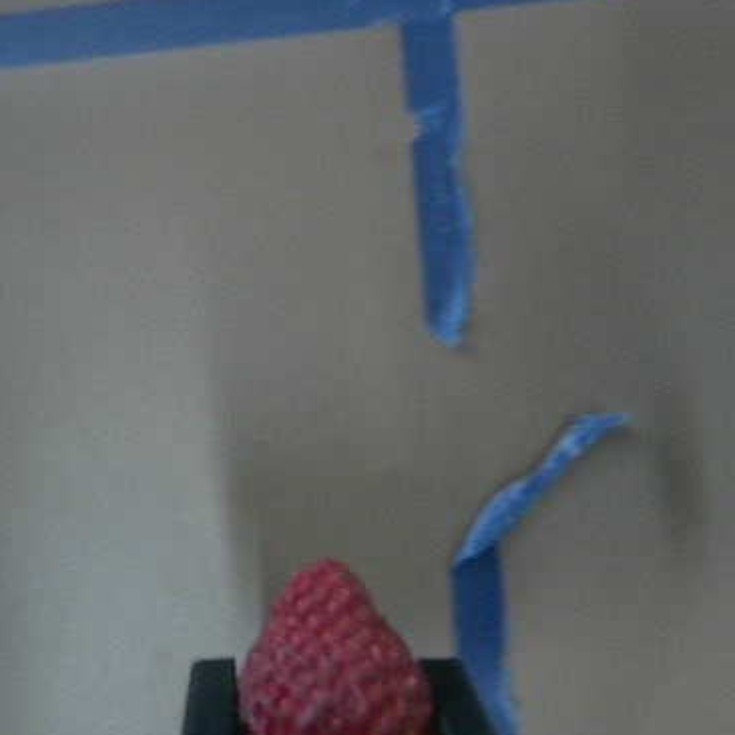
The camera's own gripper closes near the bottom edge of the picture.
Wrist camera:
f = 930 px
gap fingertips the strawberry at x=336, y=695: 28 millimeters
